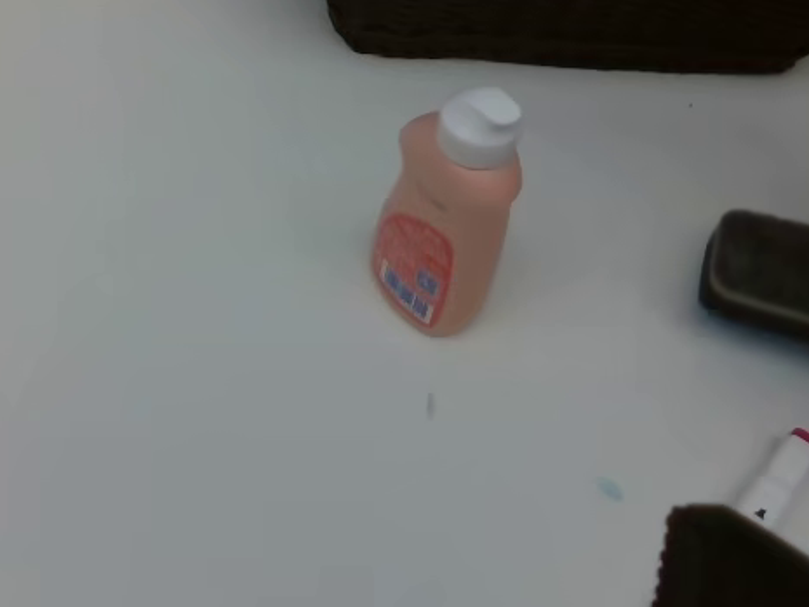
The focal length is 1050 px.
nearest to gripper (the pink bottle | the eraser block) ... the pink bottle
the marker side relative to gripper (left/right) ... right
the marker distance along gripper axis ... 233 mm
